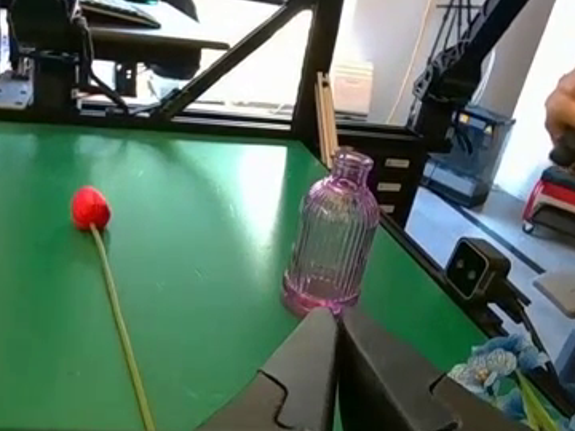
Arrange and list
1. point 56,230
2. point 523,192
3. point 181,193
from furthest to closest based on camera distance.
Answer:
point 523,192 > point 181,193 > point 56,230

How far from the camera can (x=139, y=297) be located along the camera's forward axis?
1.312 feet

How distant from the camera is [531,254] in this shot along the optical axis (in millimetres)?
2608

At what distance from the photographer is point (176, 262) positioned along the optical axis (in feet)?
1.485

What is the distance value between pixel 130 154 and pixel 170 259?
242 mm

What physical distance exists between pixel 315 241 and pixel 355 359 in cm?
30.9

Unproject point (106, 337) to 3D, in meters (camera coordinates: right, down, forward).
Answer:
(-0.126, 0.085, 0.355)

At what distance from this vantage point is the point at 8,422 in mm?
282

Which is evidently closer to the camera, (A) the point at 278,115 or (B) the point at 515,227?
(A) the point at 278,115

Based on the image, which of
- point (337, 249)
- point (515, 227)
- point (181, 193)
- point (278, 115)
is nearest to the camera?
point (337, 249)

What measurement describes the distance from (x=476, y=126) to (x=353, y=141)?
2.694 m

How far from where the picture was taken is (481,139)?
3.221 meters

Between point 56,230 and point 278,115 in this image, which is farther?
point 278,115

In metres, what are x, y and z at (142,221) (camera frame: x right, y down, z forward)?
(-0.142, 0.006, 0.508)

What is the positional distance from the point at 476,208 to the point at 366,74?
1181 millimetres

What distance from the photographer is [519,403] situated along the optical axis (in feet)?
0.907

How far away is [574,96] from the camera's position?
0.327 meters

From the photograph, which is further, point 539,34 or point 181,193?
point 539,34

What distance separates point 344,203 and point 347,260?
0.149 feet

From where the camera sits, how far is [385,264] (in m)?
0.519

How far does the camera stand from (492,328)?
0.441 m

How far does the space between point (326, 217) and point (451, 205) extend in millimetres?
2783

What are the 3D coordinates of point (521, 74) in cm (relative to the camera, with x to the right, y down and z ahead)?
(150.9, -90.9, 336.5)
